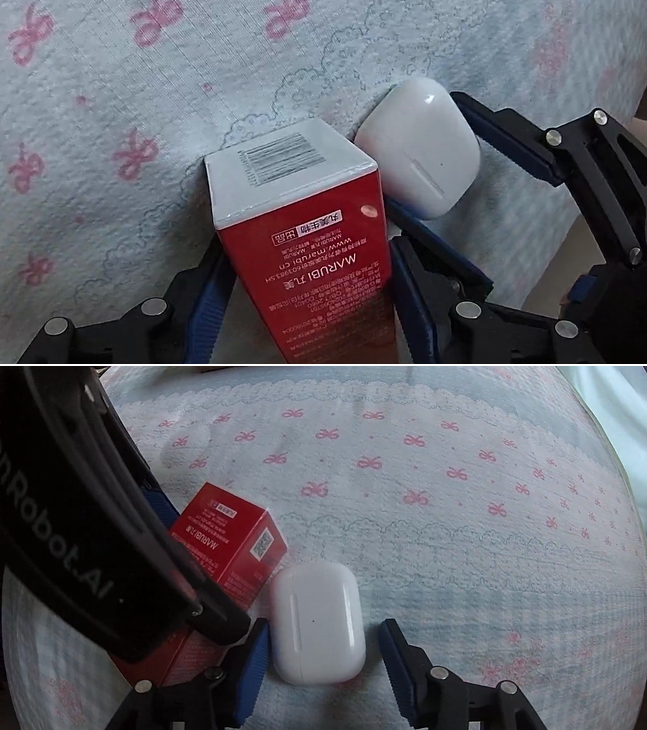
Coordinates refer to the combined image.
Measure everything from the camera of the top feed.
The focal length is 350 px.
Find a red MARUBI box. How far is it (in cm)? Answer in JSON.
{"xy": [307, 260], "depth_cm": 8.4}
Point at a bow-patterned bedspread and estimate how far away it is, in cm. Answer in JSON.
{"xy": [144, 34], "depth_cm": 7.9}
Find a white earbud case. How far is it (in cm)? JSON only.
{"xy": [418, 156], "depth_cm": 11.3}
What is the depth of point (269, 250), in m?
0.080
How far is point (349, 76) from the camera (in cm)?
10.8
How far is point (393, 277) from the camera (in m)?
0.098
